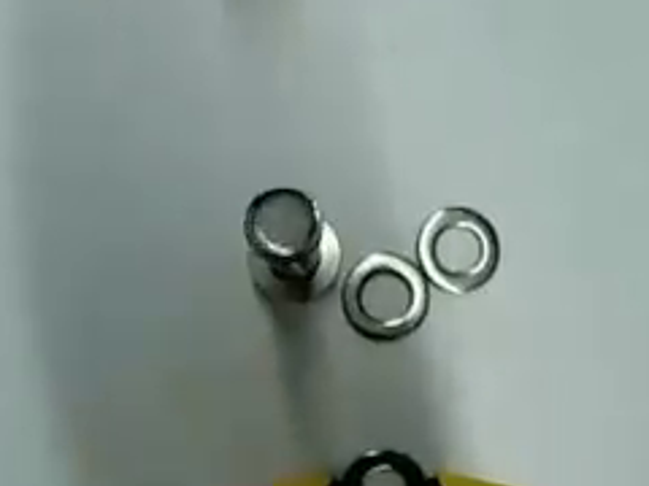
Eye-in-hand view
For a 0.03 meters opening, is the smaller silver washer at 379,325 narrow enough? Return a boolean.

True

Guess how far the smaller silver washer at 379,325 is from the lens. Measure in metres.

0.125 meters

